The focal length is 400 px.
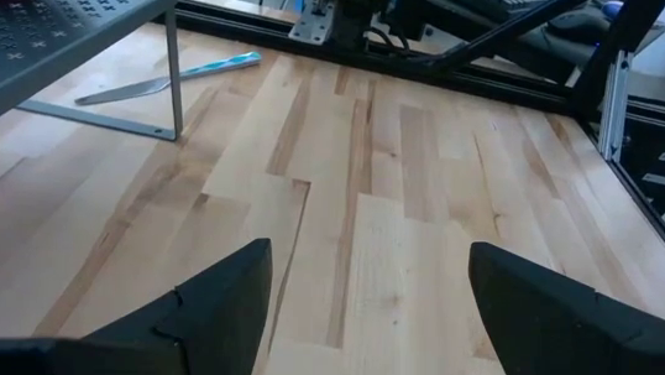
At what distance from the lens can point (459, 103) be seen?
556 mm

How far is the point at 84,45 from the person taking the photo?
0.698ft

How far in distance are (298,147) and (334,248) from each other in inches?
5.21

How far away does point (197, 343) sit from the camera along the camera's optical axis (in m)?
0.06

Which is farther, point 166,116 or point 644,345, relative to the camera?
point 166,116

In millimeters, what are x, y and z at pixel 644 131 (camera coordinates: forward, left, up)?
(589, -467, 83)

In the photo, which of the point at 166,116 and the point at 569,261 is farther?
the point at 166,116

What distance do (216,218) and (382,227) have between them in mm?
136

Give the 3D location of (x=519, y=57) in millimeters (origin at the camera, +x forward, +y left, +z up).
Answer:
(694, -328, 227)

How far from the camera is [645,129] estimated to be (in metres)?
0.59

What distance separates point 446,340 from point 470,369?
0.072ft

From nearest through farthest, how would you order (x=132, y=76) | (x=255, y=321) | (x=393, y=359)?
(x=255, y=321)
(x=393, y=359)
(x=132, y=76)

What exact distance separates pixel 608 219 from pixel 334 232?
29.8 cm

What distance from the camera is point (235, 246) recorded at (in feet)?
0.97

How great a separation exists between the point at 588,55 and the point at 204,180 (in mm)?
640

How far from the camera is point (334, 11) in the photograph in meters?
0.56

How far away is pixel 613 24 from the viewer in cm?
51.6

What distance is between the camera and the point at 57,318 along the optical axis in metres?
0.23

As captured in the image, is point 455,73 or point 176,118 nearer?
point 176,118

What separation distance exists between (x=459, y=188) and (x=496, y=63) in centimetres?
40.7

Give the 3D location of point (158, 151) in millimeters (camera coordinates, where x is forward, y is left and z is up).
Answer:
(361, 157, 32)

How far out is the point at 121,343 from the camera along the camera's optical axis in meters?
0.06

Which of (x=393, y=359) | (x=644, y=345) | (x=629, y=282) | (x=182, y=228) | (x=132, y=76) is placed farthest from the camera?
(x=132, y=76)
